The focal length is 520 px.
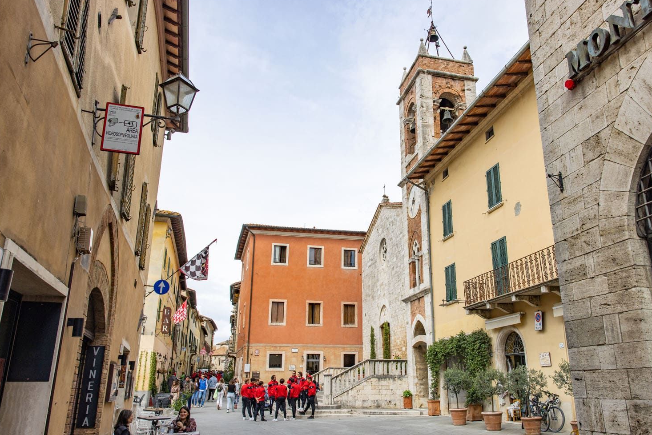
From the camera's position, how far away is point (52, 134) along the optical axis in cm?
469

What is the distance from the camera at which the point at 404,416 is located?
1871 centimetres

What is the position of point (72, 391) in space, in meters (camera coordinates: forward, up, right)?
(6.87, -2.32, -3.38)

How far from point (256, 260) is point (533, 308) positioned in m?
23.2

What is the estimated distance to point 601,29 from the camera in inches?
226

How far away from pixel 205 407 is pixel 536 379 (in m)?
18.7

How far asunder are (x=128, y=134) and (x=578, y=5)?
5722 mm

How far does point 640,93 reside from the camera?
17.4 ft

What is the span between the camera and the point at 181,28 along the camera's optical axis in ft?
41.1

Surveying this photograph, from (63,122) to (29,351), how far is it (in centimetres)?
230

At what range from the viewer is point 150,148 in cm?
1258

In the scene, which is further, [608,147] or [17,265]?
[608,147]

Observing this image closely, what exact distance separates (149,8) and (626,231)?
9.71 m

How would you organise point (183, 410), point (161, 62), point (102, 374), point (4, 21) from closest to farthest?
1. point (4, 21)
2. point (102, 374)
3. point (183, 410)
4. point (161, 62)

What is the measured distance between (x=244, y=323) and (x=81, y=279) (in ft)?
98.9

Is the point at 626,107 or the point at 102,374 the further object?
the point at 102,374

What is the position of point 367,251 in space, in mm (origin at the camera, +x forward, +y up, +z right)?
(32217, -2101, 2575)

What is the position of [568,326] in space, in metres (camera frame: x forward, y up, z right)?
(6.03, -1.28, 2.84)

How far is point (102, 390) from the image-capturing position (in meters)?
8.45

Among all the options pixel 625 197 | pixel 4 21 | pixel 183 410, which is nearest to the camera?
pixel 4 21

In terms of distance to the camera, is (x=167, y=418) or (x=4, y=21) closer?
(x=4, y=21)

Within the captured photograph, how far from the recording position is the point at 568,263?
6.14m

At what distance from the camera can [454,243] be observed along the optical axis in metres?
18.8
